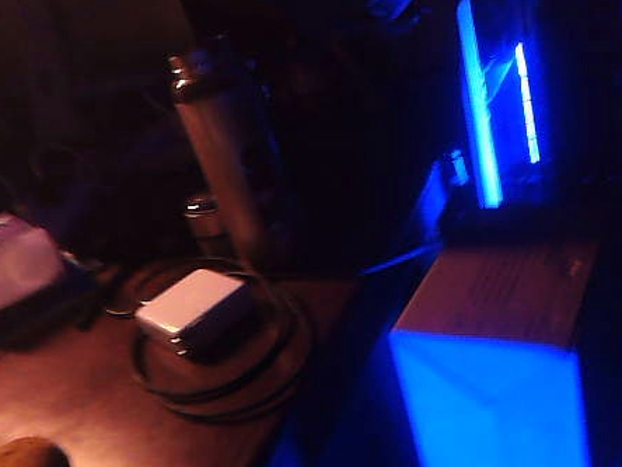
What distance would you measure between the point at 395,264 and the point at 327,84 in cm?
41.7

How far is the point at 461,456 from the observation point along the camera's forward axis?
451 mm

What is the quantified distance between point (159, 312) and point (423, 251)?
234 millimetres

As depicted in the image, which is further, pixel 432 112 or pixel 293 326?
pixel 432 112

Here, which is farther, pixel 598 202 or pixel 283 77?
pixel 283 77

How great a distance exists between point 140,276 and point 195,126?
0.216 metres

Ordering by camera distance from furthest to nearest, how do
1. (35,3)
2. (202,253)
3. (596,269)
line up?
(35,3) → (202,253) → (596,269)

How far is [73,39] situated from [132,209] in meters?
0.648

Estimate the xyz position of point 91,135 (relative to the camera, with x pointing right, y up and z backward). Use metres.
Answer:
(-0.499, 0.223, -1.440)

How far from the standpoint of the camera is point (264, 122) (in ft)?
1.850

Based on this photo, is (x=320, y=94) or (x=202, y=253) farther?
(x=320, y=94)

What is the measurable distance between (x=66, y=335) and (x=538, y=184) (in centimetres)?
56.6

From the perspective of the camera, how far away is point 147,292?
25.94 inches

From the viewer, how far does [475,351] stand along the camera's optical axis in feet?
1.314

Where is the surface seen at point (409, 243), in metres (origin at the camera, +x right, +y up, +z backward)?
(0.097, -0.010, -0.634)

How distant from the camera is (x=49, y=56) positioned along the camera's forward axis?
4.412ft

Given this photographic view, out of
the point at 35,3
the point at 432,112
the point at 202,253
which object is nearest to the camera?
the point at 202,253

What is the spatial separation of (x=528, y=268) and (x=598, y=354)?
2.75 inches

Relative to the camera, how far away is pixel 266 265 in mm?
604

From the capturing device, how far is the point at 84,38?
1.321m

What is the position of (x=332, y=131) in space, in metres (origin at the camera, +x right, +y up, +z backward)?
(0.031, 0.148, -0.926)

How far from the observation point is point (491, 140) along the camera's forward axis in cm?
75.5

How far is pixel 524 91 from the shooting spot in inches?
30.27
